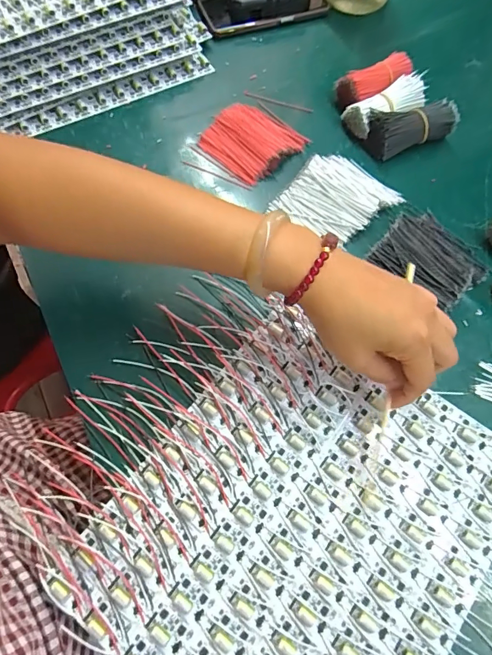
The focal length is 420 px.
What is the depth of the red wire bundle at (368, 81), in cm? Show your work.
Edges: (335, 96), (411, 61)
Physical size ≈ 9.6 cm
Apparent size = √((411 - 335)² + (96 - 61)²) = 84 px
Distance = focal length · physical size / apparent size = 420 · 9.6 / 84 = 48.0 cm
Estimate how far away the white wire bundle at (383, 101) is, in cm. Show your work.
Edges: (341, 121), (426, 73)
Physical size ≈ 10.7 cm
Apparent size = √((426 - 341)² + (121 - 73)²) = 98 px
Distance = focal length · physical size / apparent size = 420 · 10.7 / 98 = 45.9 cm
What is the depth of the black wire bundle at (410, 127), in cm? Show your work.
Edges: (362, 143), (457, 124)
Physical size ≈ 10.5 cm
Apparent size = √((457 - 362)² + (143 - 124)²) = 97 px
Distance = focal length · physical size / apparent size = 420 · 10.5 / 97 = 45.5 cm
